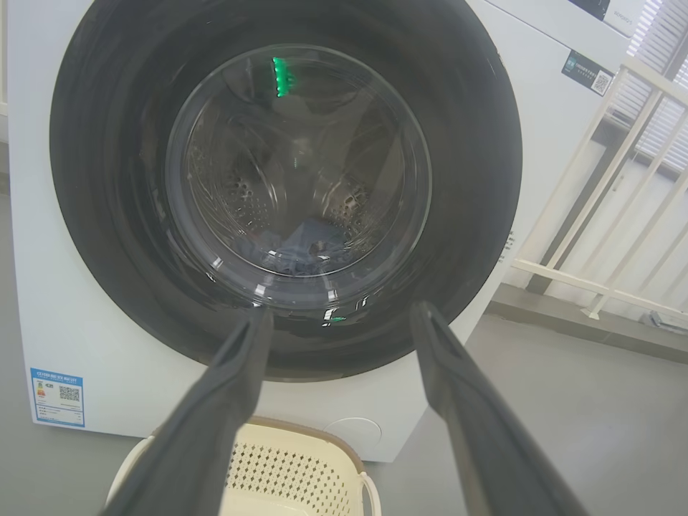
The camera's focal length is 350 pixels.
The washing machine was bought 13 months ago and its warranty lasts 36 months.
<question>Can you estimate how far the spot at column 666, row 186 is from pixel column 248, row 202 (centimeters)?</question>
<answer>203.8 centimeters</answer>
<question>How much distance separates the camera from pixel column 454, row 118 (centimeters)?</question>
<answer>36.5 centimeters</answer>
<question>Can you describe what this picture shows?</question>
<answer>Two dark gripper fingers point towards a white front-loading washing machine with a large dark round door and some bluish-grey fabric inside, with a cream basket below and a white railing to the right.</answer>
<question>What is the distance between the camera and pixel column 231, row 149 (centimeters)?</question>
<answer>39.2 centimeters</answer>
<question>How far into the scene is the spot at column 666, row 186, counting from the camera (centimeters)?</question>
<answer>158.1 centimeters</answer>
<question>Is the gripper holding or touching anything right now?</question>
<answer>No, its two fingers are open with nothing between them that it appears to be gripping.</answer>
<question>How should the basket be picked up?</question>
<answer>Grip it by its rim or a handle and lift it steadily, keeping it level.</answer>
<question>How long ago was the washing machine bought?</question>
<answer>13 months ago</answer>
